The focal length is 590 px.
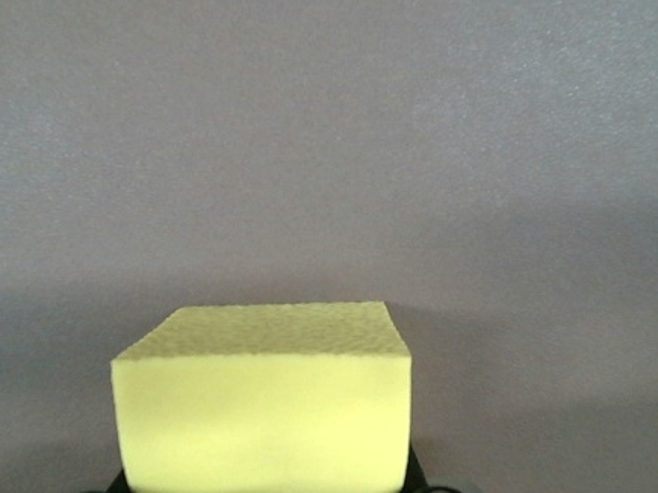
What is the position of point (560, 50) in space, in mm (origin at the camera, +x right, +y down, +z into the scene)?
(67, -57, 168)

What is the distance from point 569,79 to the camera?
0.168 m

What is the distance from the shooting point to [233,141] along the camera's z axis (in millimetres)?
172

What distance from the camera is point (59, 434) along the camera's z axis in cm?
18.1

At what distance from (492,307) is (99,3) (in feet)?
0.485

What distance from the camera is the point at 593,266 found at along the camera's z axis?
0.566ft

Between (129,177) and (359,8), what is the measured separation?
0.084 m

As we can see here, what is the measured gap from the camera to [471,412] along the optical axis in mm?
177

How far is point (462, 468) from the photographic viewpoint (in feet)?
0.586

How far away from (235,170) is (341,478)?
0.310 feet

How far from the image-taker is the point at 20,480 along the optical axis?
0.183 meters

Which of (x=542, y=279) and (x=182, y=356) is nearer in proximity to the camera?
(x=182, y=356)

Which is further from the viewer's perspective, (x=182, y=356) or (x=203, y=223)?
(x=203, y=223)

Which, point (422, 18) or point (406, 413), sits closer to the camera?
point (406, 413)

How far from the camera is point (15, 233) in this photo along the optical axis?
0.177m

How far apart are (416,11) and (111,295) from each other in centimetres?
12.4

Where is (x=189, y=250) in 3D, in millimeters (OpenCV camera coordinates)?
(-42, 1, 175)

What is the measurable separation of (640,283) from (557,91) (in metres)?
0.061

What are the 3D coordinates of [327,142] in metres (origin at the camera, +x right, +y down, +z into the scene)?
(-0.001, -0.031, 0.172)

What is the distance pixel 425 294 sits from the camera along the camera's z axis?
175mm

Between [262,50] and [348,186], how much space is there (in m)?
0.047
